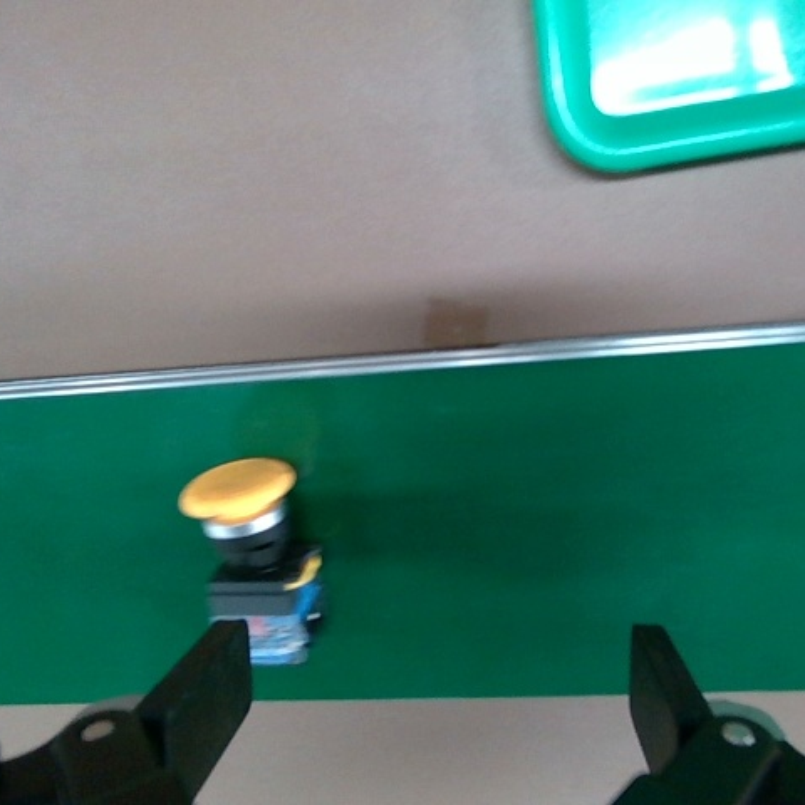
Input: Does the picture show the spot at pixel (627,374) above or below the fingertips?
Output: The spot at pixel (627,374) appears above the fingertips in the picture.
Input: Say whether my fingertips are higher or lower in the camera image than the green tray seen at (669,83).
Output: The fingertips are lower in the camera image.
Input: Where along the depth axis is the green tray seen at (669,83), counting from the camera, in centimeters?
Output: The green tray seen at (669,83) sits about 26.4 cm away.
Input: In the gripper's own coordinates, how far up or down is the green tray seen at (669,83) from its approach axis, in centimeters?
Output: Shift 17.9 cm up to line up.
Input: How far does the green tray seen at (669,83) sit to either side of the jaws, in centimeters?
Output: For the green tray seen at (669,83): 8.6 cm to the right.
